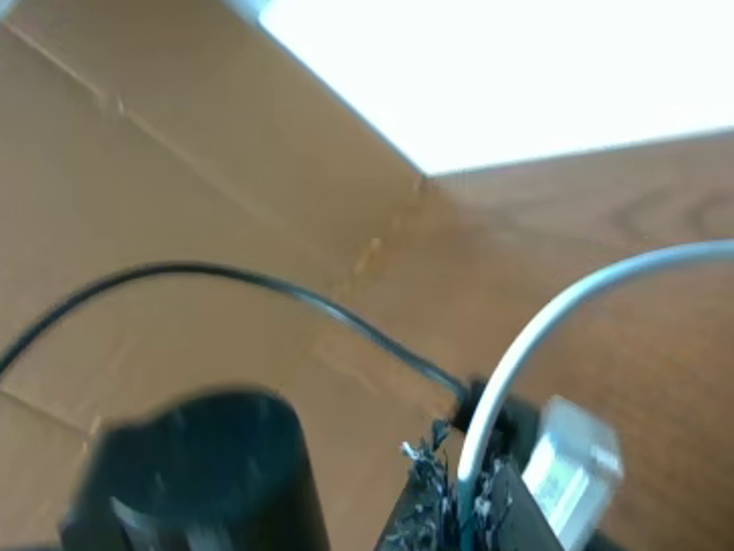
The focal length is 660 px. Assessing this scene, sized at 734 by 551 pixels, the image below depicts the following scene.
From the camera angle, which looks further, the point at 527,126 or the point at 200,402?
the point at 527,126

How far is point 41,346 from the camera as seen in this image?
0.91 meters

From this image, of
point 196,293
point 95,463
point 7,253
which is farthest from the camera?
point 196,293

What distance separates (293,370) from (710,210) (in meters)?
0.68

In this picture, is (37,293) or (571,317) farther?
(37,293)

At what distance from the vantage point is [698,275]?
1.566ft

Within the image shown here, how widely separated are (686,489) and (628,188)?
1.070ft

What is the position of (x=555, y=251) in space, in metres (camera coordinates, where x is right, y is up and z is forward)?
(0.196, 0.025, 0.658)

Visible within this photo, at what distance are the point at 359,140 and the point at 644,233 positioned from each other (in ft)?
1.88

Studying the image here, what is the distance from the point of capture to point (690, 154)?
22.61 inches

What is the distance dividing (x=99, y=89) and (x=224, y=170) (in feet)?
0.61

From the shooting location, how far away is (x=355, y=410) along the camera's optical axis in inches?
31.02

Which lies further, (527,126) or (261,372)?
(261,372)

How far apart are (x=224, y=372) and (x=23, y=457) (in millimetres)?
271

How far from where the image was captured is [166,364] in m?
0.96

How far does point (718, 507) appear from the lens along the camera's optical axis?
0.36 meters

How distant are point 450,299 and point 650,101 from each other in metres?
0.31

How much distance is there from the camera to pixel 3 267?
2.902ft

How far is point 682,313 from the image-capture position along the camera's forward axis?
468 millimetres

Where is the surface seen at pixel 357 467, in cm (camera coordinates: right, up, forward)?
(-0.7, -20.5, 70.7)

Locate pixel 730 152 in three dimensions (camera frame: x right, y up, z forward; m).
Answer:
(0.315, 0.107, 0.531)

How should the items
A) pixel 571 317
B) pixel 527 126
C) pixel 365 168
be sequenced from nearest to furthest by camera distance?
pixel 571 317, pixel 527 126, pixel 365 168

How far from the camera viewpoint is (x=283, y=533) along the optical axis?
19.6 cm
